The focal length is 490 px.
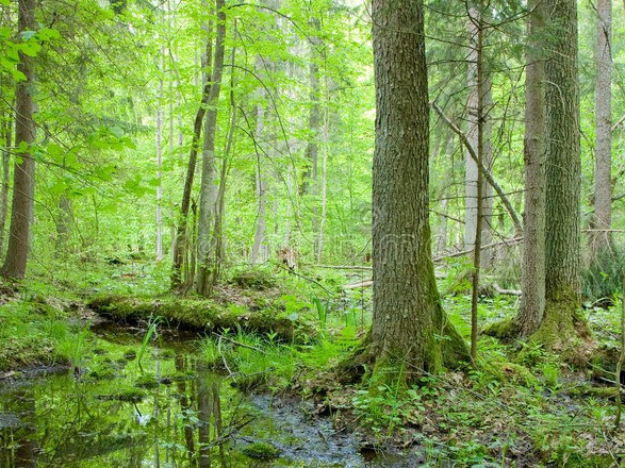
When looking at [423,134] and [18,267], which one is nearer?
[423,134]

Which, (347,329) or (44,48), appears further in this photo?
(44,48)

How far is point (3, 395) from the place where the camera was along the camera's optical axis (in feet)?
15.0

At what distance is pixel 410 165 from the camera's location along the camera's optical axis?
4.42 metres

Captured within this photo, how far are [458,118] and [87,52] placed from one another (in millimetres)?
6222

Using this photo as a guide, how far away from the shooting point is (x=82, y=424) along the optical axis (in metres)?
3.99

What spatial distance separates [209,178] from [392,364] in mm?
5657

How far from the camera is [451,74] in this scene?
491 cm

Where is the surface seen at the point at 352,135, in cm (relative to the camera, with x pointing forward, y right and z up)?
(2089, 170, 415)

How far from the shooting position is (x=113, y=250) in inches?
673

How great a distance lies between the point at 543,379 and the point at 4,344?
19.1 feet

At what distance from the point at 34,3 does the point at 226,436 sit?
6.35 metres

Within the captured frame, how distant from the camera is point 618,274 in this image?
8.85 m

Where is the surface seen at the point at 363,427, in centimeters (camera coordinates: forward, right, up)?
(399, 41, -156)

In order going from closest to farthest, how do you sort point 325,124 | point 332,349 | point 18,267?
point 332,349 < point 18,267 < point 325,124

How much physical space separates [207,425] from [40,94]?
224 inches

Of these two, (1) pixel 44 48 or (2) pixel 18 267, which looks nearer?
(1) pixel 44 48

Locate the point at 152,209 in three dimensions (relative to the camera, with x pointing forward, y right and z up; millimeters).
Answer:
(15754, -5133, 803)

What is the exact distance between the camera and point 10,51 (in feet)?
10.7

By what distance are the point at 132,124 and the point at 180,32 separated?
2511mm

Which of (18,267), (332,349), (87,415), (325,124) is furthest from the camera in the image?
(325,124)

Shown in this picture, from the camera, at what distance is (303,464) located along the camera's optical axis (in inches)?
137

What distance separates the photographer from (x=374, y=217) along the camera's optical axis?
4.61m
